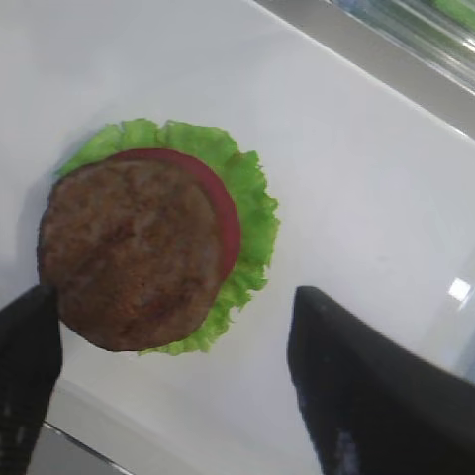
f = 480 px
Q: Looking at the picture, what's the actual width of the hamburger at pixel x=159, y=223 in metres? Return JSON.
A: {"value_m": 0.113}
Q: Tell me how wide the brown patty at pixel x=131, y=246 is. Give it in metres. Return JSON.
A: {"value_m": 0.087}
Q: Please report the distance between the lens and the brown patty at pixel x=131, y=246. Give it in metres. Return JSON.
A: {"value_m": 0.225}
